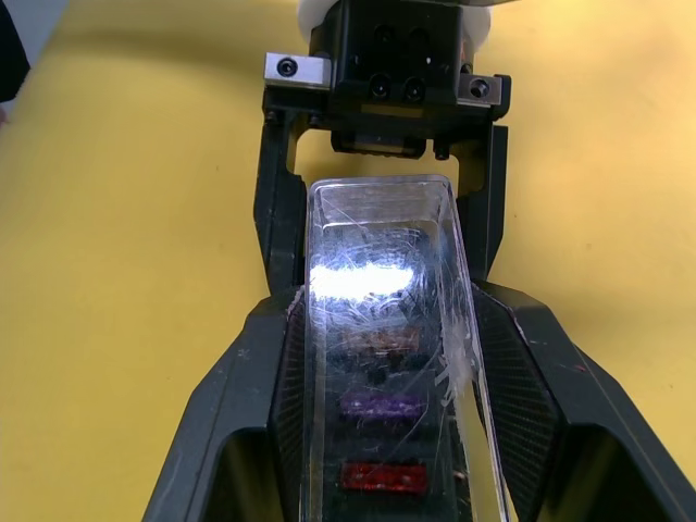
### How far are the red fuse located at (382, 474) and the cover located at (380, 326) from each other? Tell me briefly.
Just about 29 mm.

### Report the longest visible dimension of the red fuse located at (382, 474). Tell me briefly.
That's around 16 mm.

